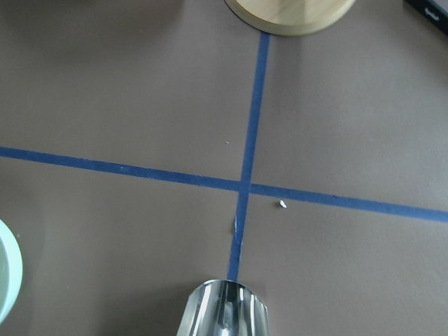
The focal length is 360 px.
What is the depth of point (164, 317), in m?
0.341
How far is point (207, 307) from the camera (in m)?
0.324
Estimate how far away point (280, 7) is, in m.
0.356
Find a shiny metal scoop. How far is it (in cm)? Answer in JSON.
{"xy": [224, 324], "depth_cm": 31.9}
